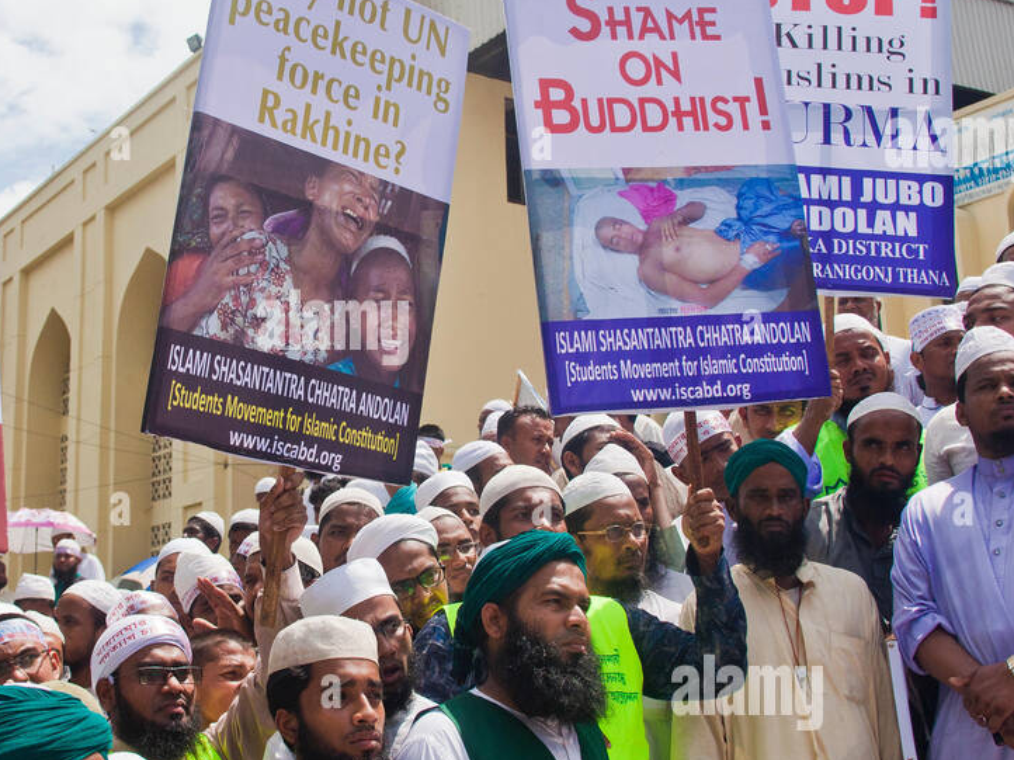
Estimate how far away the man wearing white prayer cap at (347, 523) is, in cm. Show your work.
Edge pixels: (377, 497), (322, 570)
True span ≈ 35.3 cm
Span in the image = √((377 - 322)² + (570 - 497)²) = 91 px
Focal length ≈ 1370 px
Depth = focal length × true span / span in the image = 1370 × 35.3 / 91 = 531.4 cm
